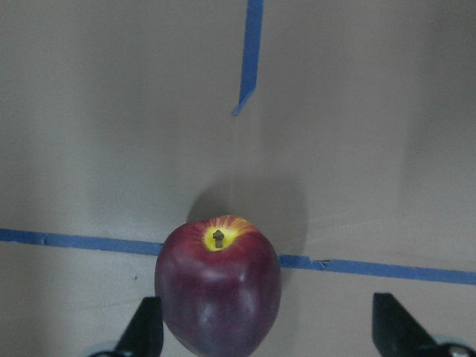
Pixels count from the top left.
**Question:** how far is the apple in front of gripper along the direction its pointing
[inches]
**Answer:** about 0.9 inches

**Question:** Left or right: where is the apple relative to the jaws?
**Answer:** left

